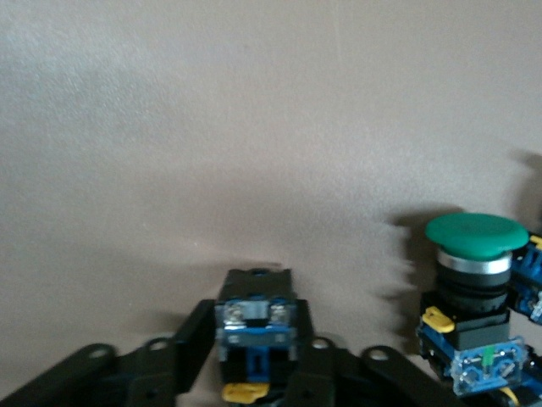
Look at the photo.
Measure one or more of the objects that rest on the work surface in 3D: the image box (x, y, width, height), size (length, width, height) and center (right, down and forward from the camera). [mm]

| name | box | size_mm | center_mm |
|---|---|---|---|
| green push button switch | [425, 213, 103, 48] | [33, 15, 35] | [87, 13, 145] |

